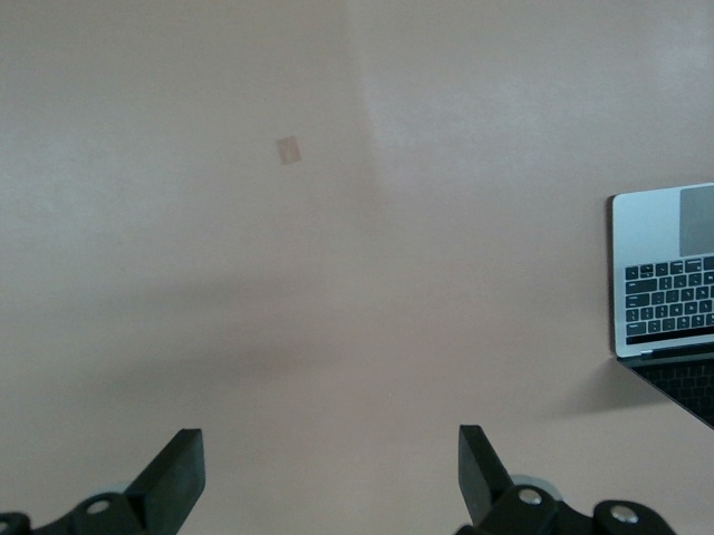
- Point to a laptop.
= (669, 273)
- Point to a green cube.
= no green cube in view
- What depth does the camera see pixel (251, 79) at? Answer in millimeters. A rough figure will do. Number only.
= 493
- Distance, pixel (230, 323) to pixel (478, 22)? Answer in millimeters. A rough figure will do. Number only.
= 461
